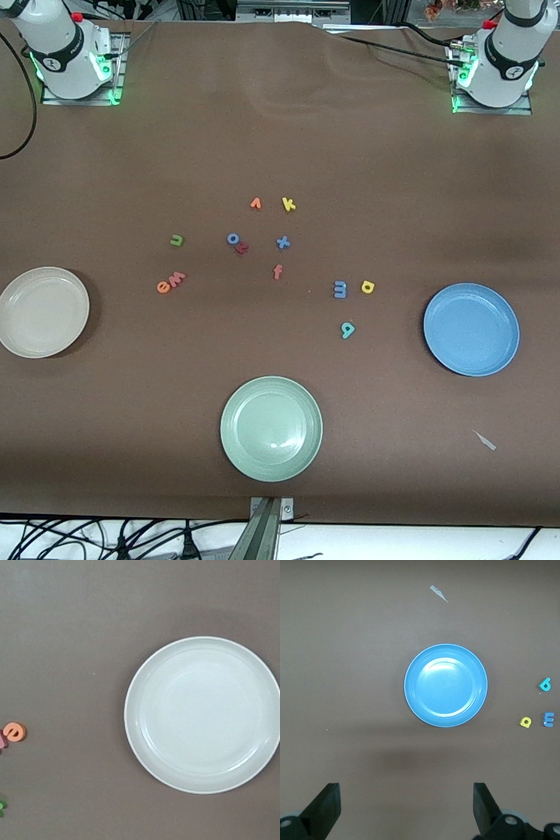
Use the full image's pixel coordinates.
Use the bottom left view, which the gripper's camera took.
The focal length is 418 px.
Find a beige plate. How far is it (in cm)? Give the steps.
Pixel: (204, 716)
Edges: (204, 637), (204, 794)
Size in pixels = 794 - 637 = 157 px
Real size: about 20.0 cm
Depth = focal length * real size / size in pixels = 418 * 20.0 / 157 = 53.2 cm
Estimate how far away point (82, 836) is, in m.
0.57
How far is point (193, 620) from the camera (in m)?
0.53
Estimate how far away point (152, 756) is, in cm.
54.2
